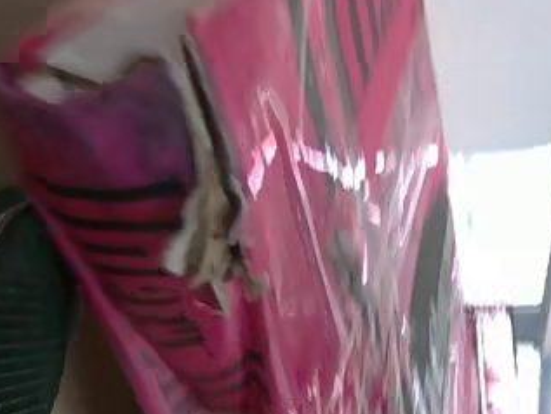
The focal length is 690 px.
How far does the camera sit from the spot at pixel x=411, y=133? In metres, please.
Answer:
0.173 metres
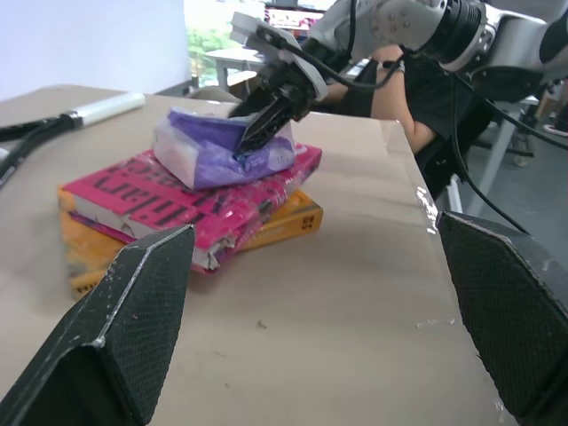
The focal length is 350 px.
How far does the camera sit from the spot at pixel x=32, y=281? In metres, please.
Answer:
0.269 metres
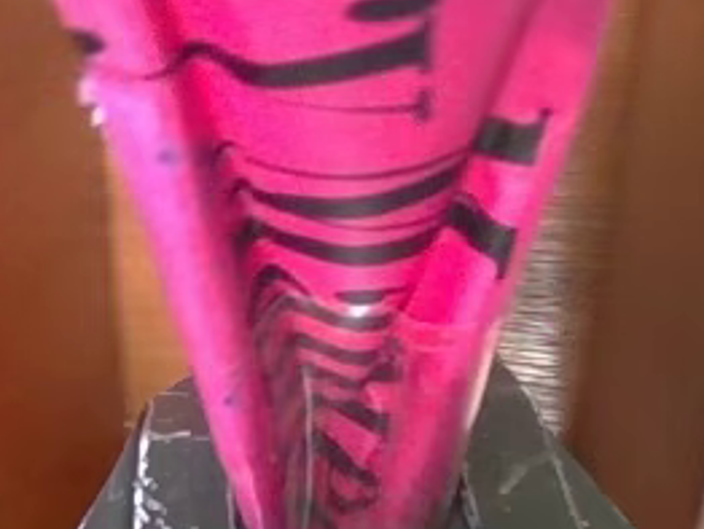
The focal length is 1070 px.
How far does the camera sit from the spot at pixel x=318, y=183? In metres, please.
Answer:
0.055 metres
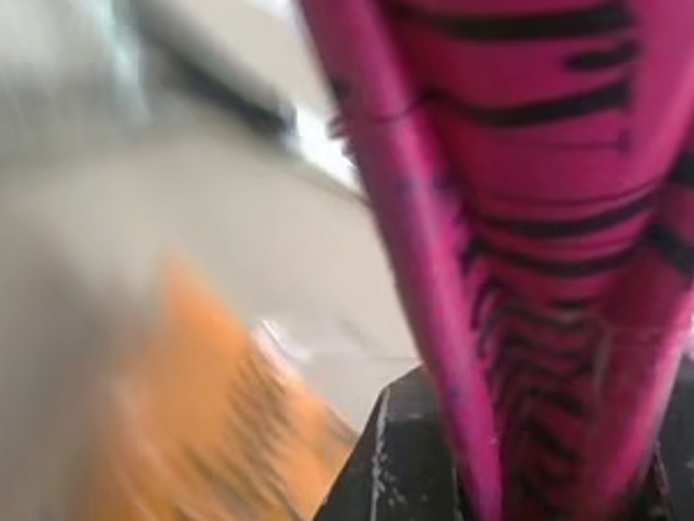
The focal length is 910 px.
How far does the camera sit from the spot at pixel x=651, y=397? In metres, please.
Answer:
0.056 metres
